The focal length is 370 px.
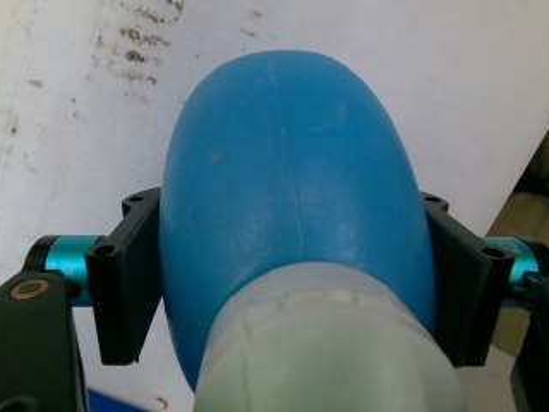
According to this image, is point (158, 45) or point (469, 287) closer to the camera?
point (469, 287)

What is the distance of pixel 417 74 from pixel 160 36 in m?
0.147

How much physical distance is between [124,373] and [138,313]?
0.679ft

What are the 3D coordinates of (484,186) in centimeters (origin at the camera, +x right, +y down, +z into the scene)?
(12.7, -1.2, 23.5)

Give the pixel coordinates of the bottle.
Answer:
[295,213]

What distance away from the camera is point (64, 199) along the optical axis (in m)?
0.222

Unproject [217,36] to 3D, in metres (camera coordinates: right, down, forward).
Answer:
(-0.033, -0.095, 0.206)

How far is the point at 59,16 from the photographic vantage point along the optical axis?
198 millimetres

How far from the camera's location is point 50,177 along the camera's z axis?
0.218m

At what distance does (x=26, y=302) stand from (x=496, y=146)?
0.249 metres

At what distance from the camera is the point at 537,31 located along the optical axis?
0.217 m

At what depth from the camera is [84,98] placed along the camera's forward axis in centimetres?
20.9

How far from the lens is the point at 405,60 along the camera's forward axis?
0.710 feet

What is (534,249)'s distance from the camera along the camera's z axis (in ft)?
0.286

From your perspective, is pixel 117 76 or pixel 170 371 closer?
pixel 117 76

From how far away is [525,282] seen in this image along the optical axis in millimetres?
82

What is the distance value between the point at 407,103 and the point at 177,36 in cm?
13.7

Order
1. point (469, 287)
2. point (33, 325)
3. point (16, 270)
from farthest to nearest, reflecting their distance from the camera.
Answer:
point (16, 270) > point (469, 287) > point (33, 325)
